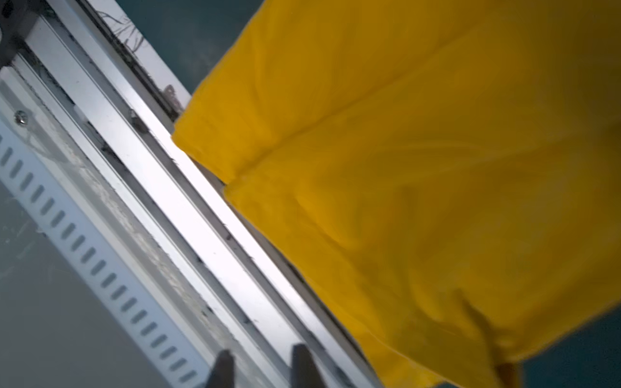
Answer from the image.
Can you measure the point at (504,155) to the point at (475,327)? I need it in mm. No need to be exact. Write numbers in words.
eighty-one millimetres
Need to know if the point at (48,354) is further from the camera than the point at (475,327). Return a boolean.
true
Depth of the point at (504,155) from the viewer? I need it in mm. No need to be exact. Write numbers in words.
one hundred sixty-one millimetres
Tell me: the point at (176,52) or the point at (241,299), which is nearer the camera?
the point at (176,52)
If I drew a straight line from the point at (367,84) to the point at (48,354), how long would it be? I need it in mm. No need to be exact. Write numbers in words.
three hundred three millimetres
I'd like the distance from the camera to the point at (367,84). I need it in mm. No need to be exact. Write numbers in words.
one hundred fifty-eight millimetres
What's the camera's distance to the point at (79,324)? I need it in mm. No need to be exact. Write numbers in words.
two hundred twenty-one millimetres
